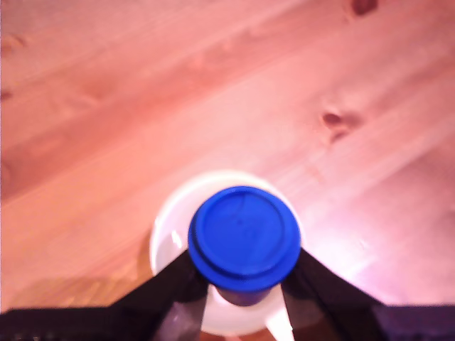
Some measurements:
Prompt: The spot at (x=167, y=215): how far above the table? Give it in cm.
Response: 7.3 centimeters.

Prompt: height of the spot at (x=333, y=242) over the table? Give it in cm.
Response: 0.0 centimeters.

